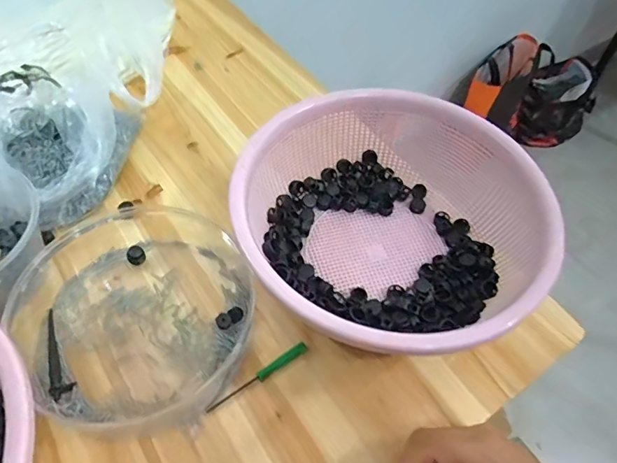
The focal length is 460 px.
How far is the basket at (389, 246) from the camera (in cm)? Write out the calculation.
Edges: (230, 220), (563, 220)
Actual span across the view ≈ 32.1 cm
Apparent span = 563 - 230 = 333 px
Depth = focal length · actual span / apparent span = 460 · 32.1 / 333 = 44.3 cm
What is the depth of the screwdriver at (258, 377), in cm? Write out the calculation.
Edges: (206, 412), (306, 344)
Actual span across the view ≈ 10.4 cm
Apparent span = √((306 - 206)² + (412 - 344)²) = 121 px
Depth = focal length · actual span / apparent span = 460 · 10.4 / 121 = 39.5 cm
